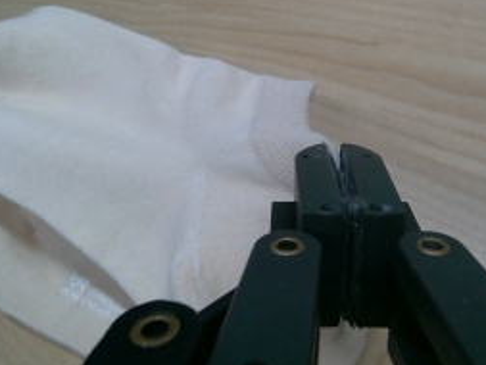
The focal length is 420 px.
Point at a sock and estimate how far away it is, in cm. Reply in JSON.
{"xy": [129, 143], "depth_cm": 15.2}
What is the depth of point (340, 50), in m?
0.208
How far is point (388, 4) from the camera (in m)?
0.217
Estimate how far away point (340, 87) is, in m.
0.196
